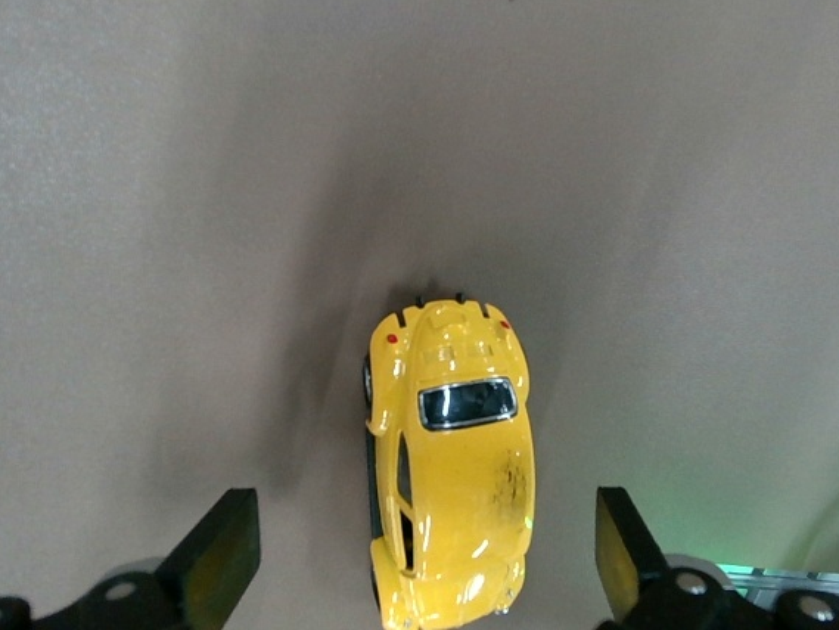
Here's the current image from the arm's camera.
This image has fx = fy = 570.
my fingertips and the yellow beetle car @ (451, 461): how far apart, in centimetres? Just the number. 2.7
